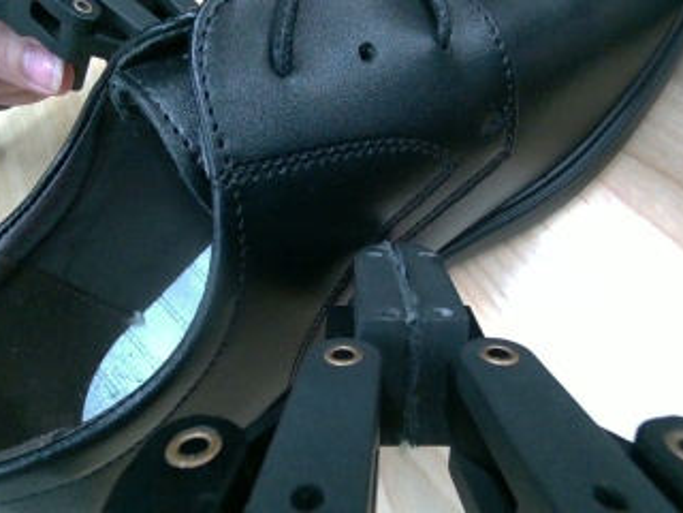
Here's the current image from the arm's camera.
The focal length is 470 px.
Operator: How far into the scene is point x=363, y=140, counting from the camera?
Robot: 9.1 cm
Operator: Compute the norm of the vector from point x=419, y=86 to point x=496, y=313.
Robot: 8.6 cm
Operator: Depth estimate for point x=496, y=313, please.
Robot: 15.1 cm
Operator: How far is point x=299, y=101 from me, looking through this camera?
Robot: 8.8 cm
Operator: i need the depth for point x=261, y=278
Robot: 9.1 cm
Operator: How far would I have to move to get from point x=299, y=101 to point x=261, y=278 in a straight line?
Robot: 3.5 cm
